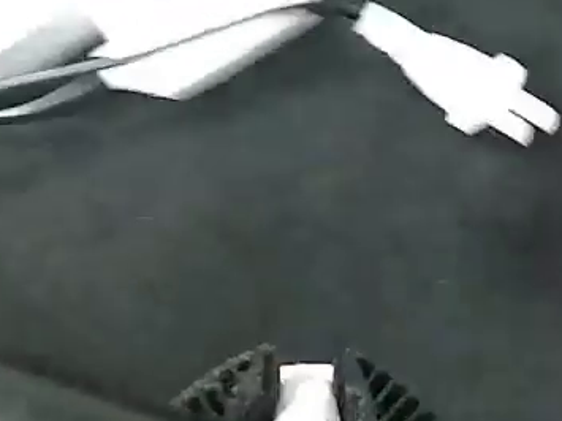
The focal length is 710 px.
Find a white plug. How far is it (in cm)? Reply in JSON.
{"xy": [477, 89], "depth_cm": 19.0}
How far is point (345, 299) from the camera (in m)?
0.199
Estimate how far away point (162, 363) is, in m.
0.205
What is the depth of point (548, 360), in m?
0.196
